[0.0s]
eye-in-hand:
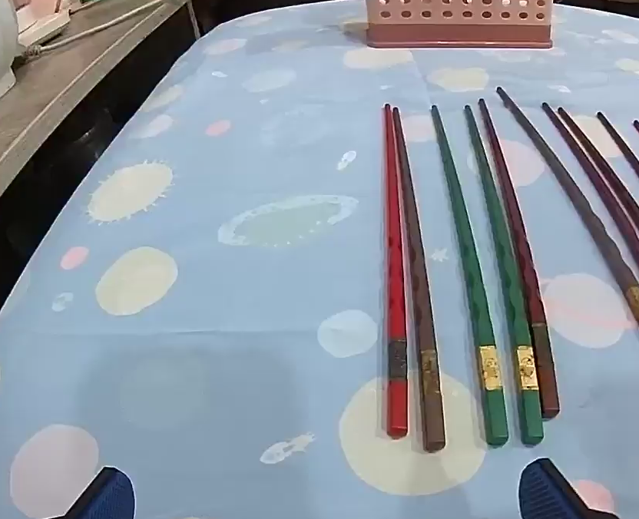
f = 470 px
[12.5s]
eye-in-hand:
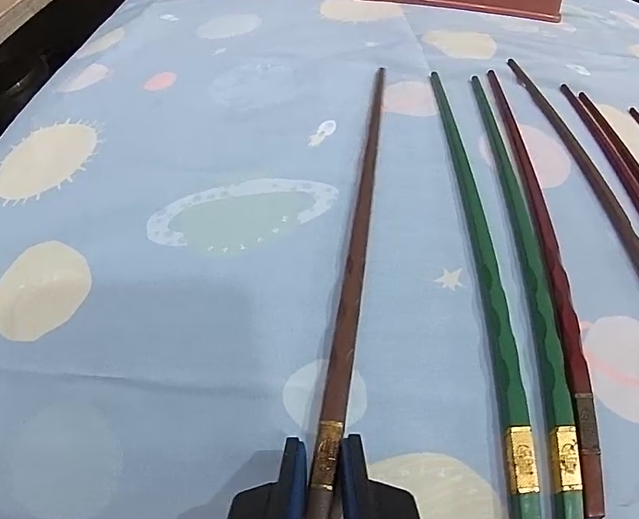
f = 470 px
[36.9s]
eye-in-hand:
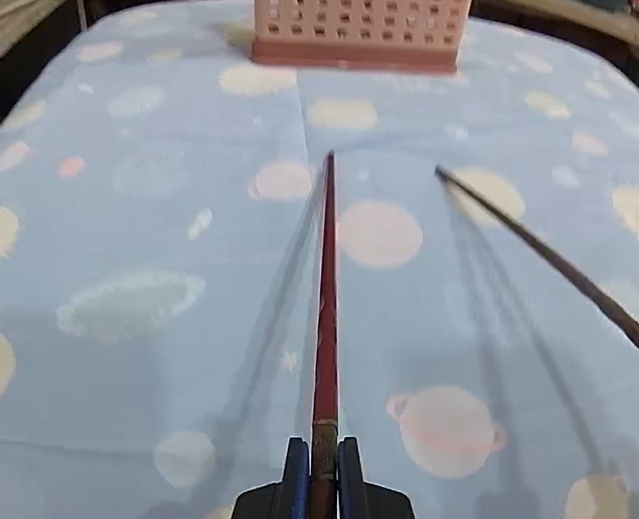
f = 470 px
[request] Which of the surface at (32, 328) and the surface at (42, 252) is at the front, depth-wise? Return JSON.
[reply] {"value": "surface at (32, 328)"}
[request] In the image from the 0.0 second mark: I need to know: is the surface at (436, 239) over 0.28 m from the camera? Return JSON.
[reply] {"value": false}
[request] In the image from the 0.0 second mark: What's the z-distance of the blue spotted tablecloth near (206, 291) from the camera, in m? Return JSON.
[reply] {"value_m": 0.225}
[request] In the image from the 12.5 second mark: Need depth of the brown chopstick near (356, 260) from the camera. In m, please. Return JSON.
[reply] {"value_m": 0.165}
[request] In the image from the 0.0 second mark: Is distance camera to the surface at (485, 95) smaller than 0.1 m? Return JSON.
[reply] {"value": false}
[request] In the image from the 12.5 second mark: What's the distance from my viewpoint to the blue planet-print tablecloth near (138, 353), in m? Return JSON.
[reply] {"value_m": 0.144}
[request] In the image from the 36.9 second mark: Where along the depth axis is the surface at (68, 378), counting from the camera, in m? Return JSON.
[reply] {"value_m": 0.184}
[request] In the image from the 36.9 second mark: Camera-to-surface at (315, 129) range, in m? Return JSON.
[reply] {"value_m": 0.314}
